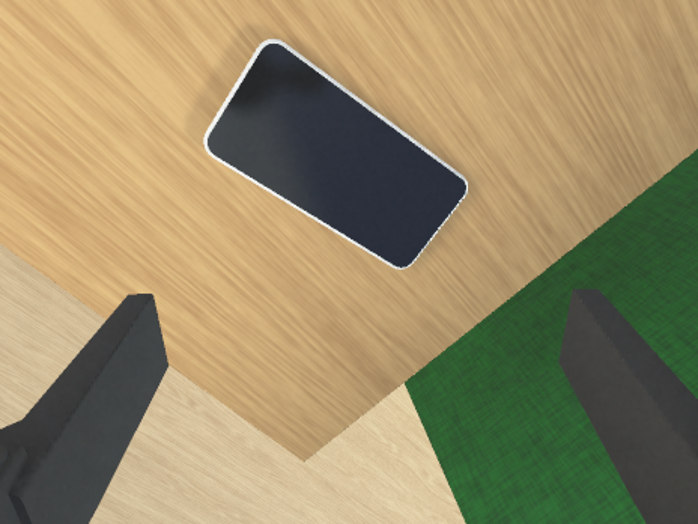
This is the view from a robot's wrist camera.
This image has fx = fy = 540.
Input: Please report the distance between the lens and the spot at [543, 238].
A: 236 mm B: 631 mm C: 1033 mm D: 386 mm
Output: D
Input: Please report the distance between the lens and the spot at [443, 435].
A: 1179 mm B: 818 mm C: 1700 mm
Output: B
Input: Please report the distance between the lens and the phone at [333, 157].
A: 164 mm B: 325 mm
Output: B
